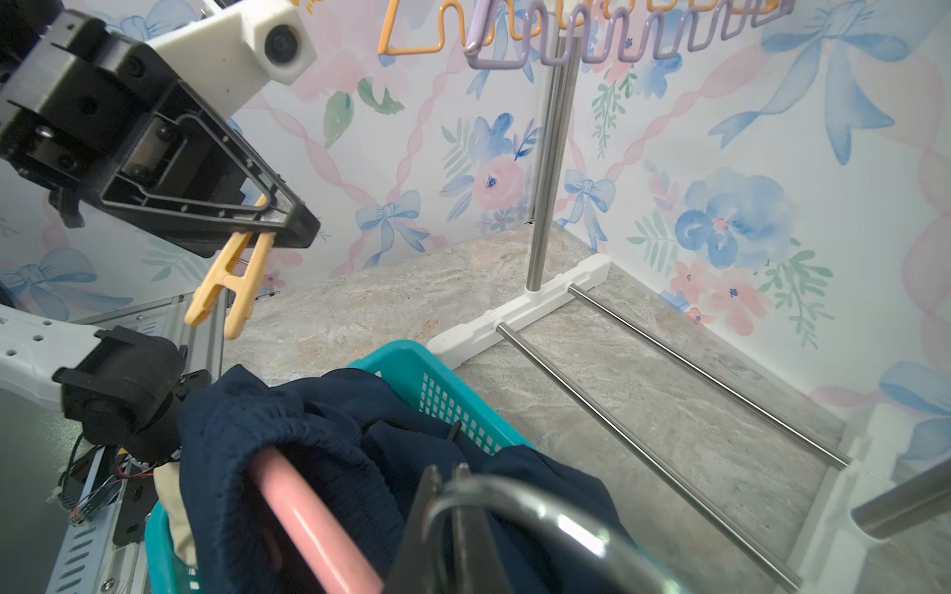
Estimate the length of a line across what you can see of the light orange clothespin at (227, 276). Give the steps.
Real size ≈ 2.4 cm
Edges: (209, 269), (258, 290)
Apparent size = √((258 - 209)² + (290 - 269)²) = 53 px
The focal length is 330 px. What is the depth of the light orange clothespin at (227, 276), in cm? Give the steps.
Depth = focal length × real size / apparent size = 330 × 2.4 / 53 = 14.9 cm
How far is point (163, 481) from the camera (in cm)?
24.2
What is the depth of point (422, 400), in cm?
38.4
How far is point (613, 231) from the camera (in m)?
0.687
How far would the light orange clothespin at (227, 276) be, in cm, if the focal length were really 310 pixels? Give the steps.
Depth = focal length × real size / apparent size = 310 × 2.4 / 53 = 14.0 cm
